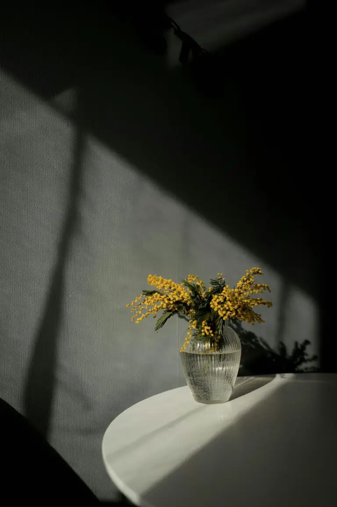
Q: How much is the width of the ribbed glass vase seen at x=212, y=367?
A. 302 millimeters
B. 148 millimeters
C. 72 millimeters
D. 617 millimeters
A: B
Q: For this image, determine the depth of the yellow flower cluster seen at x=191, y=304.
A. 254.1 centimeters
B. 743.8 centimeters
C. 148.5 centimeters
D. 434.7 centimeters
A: C
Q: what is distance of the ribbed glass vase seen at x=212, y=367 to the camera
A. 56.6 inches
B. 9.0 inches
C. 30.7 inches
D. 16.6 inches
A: A
